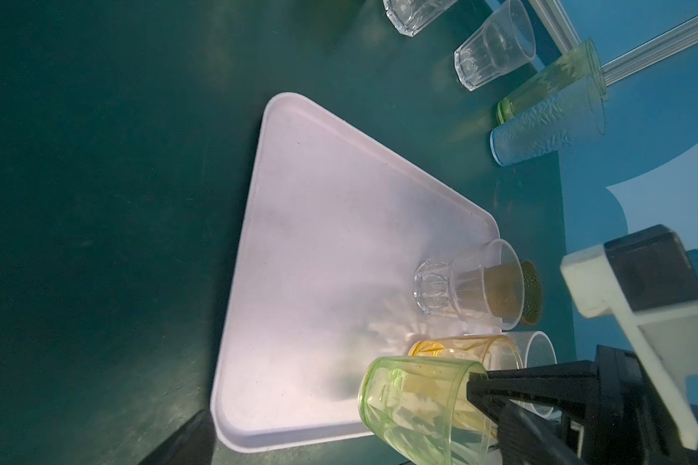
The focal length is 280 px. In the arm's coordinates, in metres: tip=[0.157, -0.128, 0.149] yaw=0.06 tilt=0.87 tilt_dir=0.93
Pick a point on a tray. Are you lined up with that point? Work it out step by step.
Tray: pixel (349, 215)
Going straight down, the gripper lands at: (237, 360)
Offset right in the picture ≈ 0.097 m
Offset up in the picture ≈ 0.116 m
Picture right, in the arm's axes = (cos(yaw), sin(yaw)) = (cos(0.06), sin(0.06)) = (0.998, 0.060)
Picture up, in the arm's axes = (-sin(yaw), cos(yaw)) = (-0.060, 0.998)
Move = offset right * picture right + offset up * picture up = 0.097 * (0.998, 0.060) + 0.116 * (-0.060, 0.998) = (0.090, 0.122) m
New position = tip + move = (0.157, -0.128) + (0.090, 0.122) = (0.247, -0.006) m
Length of the move = sqrt(0.090^2 + 0.122^2) = 0.152 m
Lined up (within 0.02 m)? 0.152 >= 0.02, so no
